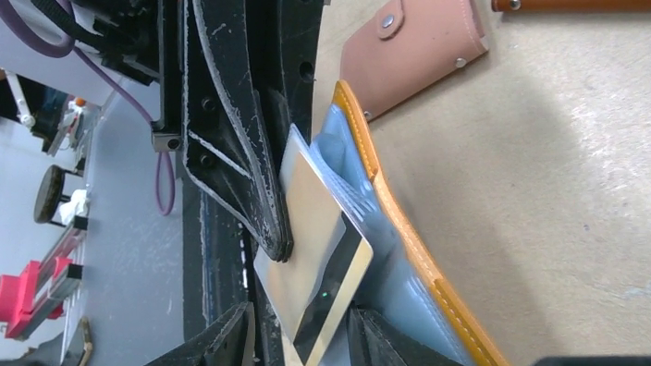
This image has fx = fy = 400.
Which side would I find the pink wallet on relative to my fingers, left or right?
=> right
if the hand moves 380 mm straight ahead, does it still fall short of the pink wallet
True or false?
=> false
